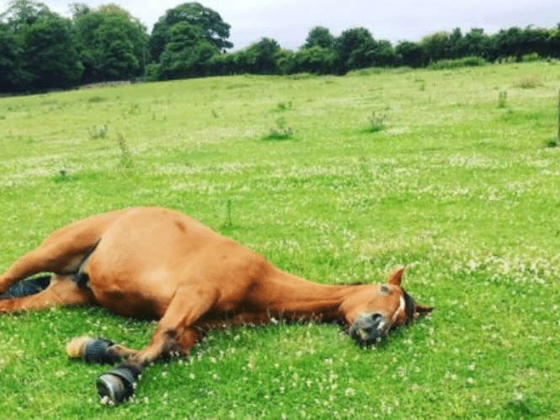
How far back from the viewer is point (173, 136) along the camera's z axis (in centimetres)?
2768

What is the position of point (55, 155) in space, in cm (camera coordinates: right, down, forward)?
(-733, -178, 2369)

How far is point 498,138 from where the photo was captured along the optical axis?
21361 mm

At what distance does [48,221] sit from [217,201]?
318 centimetres

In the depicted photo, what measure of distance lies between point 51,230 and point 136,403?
25.1ft

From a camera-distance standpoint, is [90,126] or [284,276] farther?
[90,126]

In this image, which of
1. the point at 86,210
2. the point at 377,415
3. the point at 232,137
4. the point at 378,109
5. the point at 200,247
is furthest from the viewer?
the point at 378,109

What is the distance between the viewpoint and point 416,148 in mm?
20320

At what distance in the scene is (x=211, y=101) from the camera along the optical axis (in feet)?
156

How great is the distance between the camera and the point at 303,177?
643 inches

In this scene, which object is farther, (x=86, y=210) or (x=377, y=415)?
(x=86, y=210)

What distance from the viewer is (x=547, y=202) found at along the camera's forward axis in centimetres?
1288

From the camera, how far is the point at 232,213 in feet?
43.0

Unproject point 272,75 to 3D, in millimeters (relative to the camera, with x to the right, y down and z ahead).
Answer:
(-771, -13658, 73933)

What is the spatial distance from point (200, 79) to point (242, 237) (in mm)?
65016

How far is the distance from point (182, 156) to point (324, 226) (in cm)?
1049

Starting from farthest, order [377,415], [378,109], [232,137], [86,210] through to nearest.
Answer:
[378,109] → [232,137] → [86,210] → [377,415]

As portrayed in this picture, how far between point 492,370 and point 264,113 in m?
30.6

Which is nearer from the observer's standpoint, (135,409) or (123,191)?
(135,409)

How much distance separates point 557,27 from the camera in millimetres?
65498

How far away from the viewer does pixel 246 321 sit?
6.70m

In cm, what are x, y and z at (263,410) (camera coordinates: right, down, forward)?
(-12, 147, 534)

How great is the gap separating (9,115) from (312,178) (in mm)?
36463
